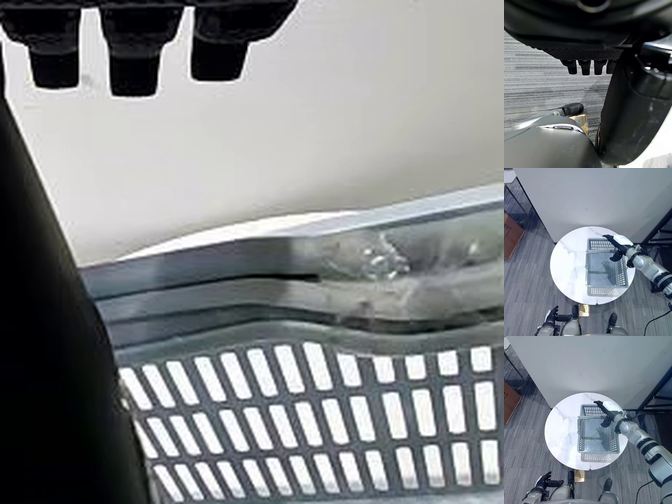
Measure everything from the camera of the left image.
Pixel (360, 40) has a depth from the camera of 22.6 in.
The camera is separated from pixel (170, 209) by 26.2 in.
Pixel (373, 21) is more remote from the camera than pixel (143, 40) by 17.7 in.
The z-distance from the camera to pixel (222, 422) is 14.8 in.
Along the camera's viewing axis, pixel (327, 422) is 14.8 in out.
